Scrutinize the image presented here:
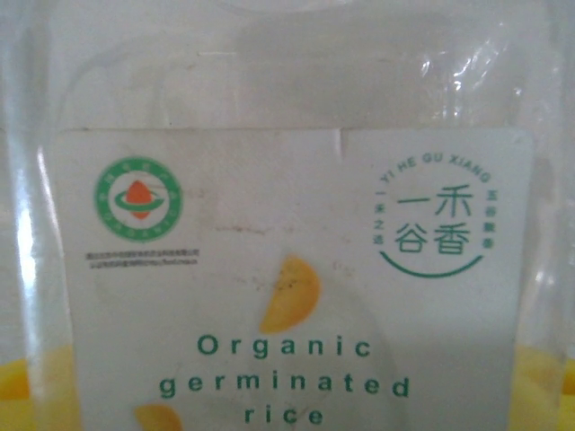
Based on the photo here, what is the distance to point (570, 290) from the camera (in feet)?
0.498

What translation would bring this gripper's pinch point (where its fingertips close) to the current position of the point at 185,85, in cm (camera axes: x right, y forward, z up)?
(-4.0, 4.5, 8.7)

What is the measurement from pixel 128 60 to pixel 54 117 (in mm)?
37

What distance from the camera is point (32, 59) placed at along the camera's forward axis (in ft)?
0.443

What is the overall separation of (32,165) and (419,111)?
0.156 metres

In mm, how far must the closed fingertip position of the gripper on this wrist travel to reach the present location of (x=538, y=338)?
127

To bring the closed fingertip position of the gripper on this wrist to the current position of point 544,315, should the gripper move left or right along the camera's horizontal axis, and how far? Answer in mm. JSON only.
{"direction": "right", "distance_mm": 112}

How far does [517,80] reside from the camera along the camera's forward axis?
14.3 centimetres

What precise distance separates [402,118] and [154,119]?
0.324 feet

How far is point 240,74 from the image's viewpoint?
0.454ft

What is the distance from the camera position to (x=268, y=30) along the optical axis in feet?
0.450

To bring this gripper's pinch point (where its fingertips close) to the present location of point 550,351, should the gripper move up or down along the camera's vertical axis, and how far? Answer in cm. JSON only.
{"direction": "down", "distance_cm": 2.4}

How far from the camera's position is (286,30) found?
0.451ft

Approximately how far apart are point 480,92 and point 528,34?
0.030m

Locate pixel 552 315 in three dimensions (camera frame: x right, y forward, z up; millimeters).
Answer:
(118, 153, -43)

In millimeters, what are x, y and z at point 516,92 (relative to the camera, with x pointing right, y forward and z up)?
(95, 143, 51)

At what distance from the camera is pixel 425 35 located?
0.140 meters

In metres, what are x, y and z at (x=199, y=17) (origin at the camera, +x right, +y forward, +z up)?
(-0.033, 0.136, 0.077)

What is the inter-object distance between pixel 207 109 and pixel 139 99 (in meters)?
0.027

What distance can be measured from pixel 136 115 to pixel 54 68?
36 mm

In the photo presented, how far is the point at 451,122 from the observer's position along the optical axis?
143 mm

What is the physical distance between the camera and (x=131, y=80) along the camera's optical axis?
0.450 feet
